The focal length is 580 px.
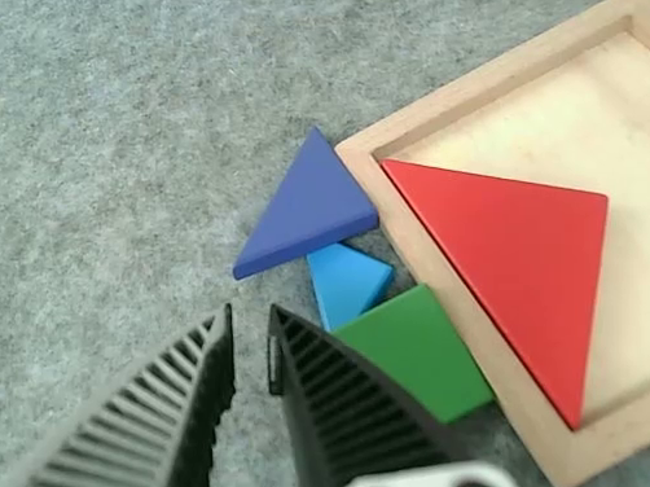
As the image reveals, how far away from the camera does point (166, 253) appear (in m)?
0.206

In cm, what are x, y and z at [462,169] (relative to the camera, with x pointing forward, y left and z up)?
(19.9, -4.6, 2.5)

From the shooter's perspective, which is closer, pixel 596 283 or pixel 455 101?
pixel 596 283

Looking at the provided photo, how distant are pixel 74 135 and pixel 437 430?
0.209m

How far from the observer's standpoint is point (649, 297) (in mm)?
169

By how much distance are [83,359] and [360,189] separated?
0.108 metres

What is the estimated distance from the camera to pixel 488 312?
0.173 m

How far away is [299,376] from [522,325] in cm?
8.5

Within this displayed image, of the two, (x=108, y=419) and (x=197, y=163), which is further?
(x=197, y=163)

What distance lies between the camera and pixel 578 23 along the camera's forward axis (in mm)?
212

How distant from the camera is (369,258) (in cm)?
18.4

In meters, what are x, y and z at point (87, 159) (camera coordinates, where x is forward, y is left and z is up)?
(0.234, 0.097, 0.034)

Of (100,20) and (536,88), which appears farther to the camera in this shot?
(100,20)

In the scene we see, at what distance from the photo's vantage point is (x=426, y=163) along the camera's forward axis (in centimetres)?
20.3

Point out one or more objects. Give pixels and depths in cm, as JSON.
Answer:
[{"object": "dark blue triangle", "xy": [308, 205], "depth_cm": 18.9}]

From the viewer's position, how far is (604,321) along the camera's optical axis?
16.8 centimetres

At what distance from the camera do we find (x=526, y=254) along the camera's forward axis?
0.177 metres

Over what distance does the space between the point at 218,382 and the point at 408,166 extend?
113 millimetres
